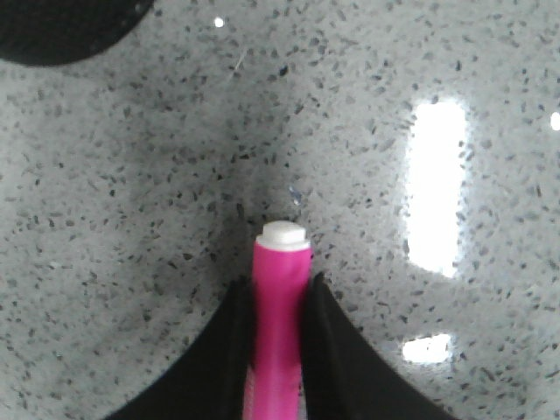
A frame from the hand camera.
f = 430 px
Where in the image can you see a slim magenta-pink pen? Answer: (x=282, y=324)
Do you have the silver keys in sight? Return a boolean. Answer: false
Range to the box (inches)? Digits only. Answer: box not found
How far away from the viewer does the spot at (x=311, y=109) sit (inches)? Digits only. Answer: 4.8
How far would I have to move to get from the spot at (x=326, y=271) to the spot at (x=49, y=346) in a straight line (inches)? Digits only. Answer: 3.5
